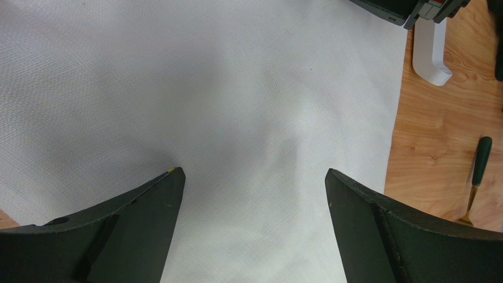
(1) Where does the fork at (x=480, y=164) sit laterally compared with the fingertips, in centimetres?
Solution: It comes to 35.4 cm to the right.
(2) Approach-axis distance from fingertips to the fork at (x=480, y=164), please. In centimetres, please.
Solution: 15.2 cm.
